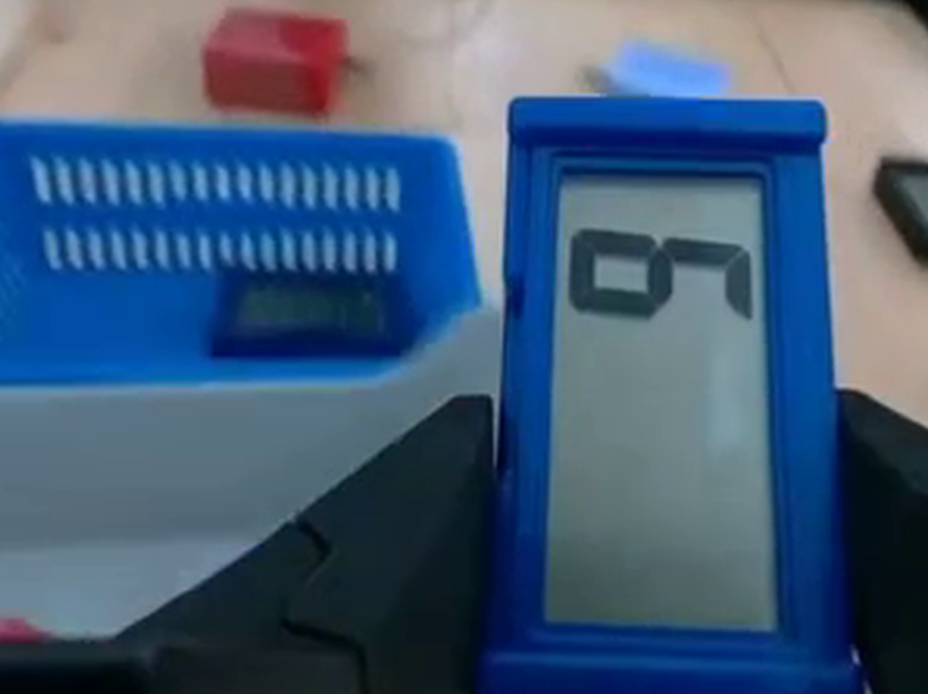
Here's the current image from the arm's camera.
Input: Does the red pronged block at (276, 54) surpass 0.99 in in width? Write 1 for yes and 0 for no.
Output: 1
Input: From the camera's point of view, is the grey display at (657, 361) or the red pronged block at (276, 54) farther away? Reply in plain English.
Output: The red pronged block is the more distant one.
Input: Straight-line distance, the grey display at (657, 361) to the red pronged block at (276, 54)? Reply in plain English.
Output: approx 14 in
